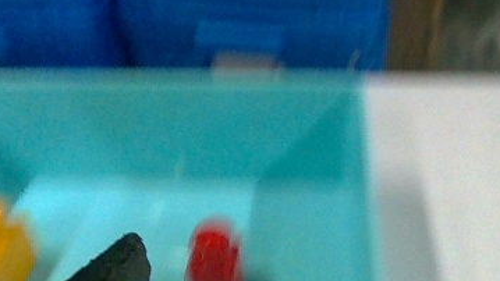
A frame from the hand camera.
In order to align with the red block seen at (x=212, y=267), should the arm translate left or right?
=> left
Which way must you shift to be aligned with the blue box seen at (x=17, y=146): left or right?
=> left
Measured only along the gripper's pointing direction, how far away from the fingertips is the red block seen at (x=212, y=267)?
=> 17.2 centimeters
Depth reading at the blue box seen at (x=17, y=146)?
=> 44.6 centimeters
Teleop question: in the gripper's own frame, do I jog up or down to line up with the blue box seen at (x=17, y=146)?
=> down
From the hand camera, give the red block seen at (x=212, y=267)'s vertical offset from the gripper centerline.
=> down 18.0 centimeters
